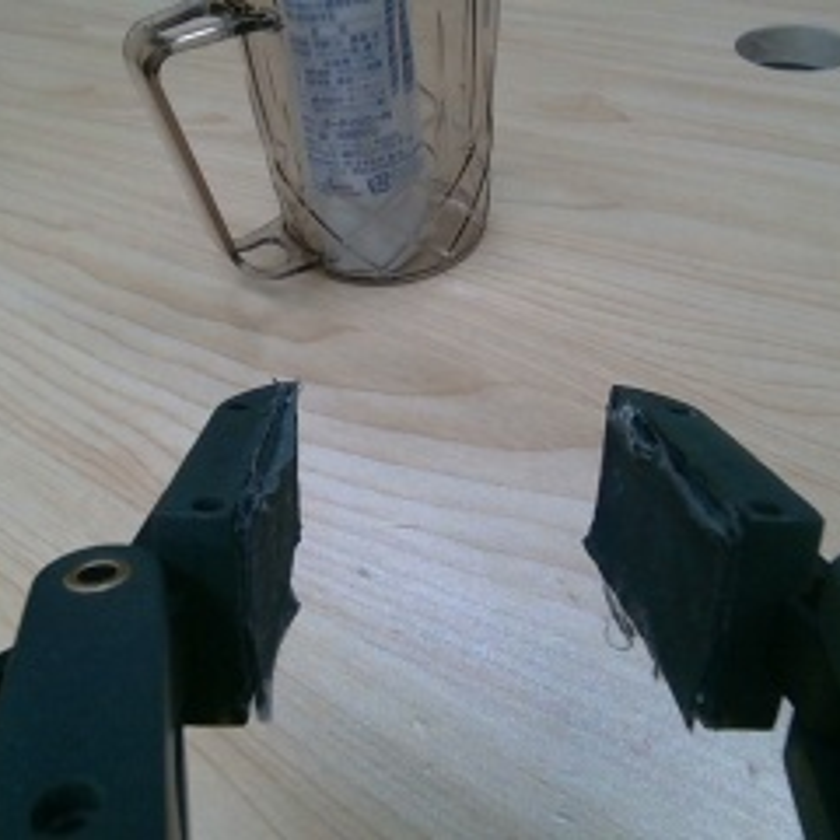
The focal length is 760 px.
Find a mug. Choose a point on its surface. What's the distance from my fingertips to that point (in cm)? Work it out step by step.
Where the fingertips would meet: at (447, 464), depth ≈ 11.2 cm
Mug: at (369, 68), depth ≈ 19.5 cm
Forward = object depth - fingertip depth = 19.5 - 11.2 = 8.3 cm
Right of the fingertips ≈ -1.3 cm
Down from the fingertips ≈ -9.7 cm
Distance = sqrt(forward^2 + right^2 + down^2) = sqrt(8.3^2 + (-1.3)^2 + (-9.7)^2) = 12.8 cm
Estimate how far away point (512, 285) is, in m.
0.243
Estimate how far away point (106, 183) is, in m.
0.314
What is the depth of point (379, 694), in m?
0.158
